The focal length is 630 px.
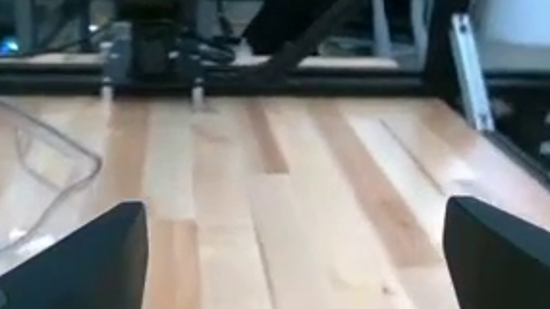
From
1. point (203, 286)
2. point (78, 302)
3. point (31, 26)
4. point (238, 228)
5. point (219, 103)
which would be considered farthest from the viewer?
point (31, 26)

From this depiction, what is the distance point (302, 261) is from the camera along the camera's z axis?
1.473 ft

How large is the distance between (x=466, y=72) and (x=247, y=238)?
439 millimetres

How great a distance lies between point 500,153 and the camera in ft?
2.193

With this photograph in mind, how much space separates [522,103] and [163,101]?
19.54 inches

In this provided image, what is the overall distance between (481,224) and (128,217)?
5.3cm

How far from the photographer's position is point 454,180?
596mm

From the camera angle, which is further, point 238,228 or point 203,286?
point 238,228

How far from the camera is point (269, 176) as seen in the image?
0.569 metres

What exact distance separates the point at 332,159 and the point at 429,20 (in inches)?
12.38

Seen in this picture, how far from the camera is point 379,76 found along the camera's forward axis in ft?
2.790

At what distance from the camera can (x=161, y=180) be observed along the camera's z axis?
0.548 meters

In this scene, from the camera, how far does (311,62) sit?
0.862m

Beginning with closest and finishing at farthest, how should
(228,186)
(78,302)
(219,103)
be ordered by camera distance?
1. (78,302)
2. (228,186)
3. (219,103)

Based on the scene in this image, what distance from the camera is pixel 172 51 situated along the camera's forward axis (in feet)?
2.472

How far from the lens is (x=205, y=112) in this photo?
0.715 metres

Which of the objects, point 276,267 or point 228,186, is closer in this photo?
point 276,267

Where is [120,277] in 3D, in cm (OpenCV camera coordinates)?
(-2.2, 1.7, 8.9)

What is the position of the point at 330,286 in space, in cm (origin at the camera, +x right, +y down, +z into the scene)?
(3.6, 8.7, 42.3)

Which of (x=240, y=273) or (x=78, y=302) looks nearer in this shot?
(x=78, y=302)

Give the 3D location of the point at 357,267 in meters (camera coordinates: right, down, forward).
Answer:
(0.057, 0.078, 0.447)

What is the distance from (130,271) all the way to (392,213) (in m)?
0.447

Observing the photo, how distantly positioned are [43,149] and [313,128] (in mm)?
286
